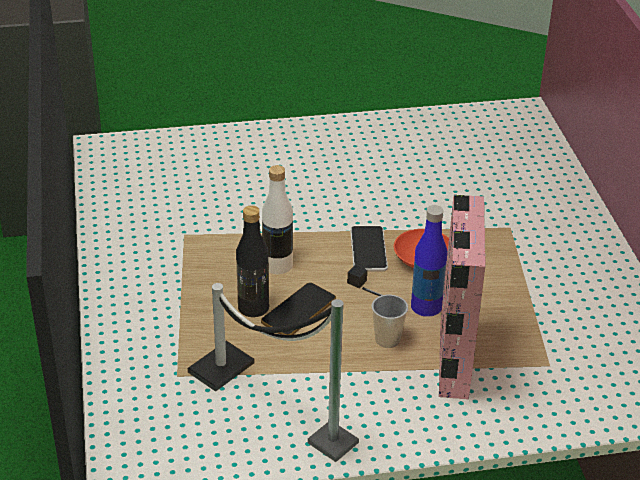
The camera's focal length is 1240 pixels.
From the viewpoint of this photo, the surface at (371, 447) is 2.10 m away.
In the real scene, the surface at (412, 259) and the bottle @ (430, 266) are separated by 0.21 m, point to point.
Seen from the camera, the cup @ (389, 319) lies at a depth of 2.24 m.
From the viewpoint of this photo, the block @ (357, 276) is 2.41 m away.
The distance between the lens and the surface at (446, 378) is 2.17 m.
Comparing how far the surface at (443, 139) and the bottle @ (430, 266) are from the camera, the farther is the surface at (443, 139).
